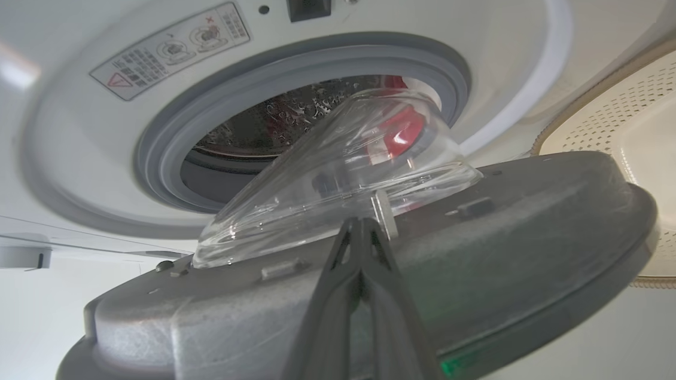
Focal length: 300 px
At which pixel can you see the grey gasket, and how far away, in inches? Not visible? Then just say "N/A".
(303, 63), 7.1 inches

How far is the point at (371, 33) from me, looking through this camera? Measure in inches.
7.2 inches

